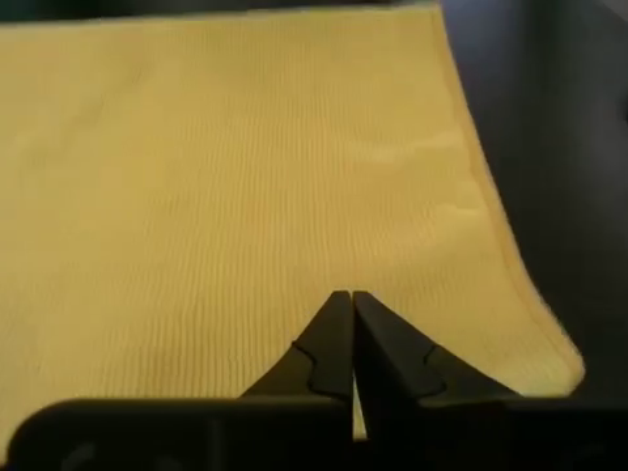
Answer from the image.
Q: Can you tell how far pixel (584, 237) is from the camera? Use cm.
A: 14.8 cm.
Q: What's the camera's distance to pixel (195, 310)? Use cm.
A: 13.7 cm.
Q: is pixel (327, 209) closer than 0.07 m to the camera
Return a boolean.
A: False
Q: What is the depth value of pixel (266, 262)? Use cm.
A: 14.6 cm.
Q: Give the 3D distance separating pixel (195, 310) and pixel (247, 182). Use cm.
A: 5.4 cm.
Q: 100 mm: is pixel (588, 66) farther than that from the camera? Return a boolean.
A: True
